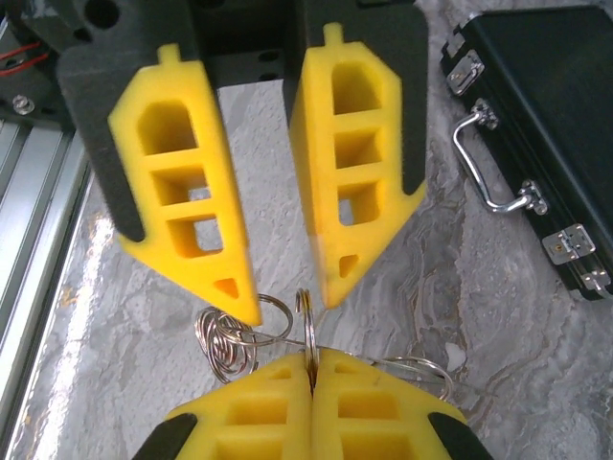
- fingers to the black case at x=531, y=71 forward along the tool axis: 32 cm.
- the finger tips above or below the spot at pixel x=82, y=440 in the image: Above.
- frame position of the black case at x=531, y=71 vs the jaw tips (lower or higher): Higher.
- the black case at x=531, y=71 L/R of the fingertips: Right.
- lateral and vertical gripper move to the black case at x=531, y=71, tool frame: 21 cm to the right and 6 cm up.
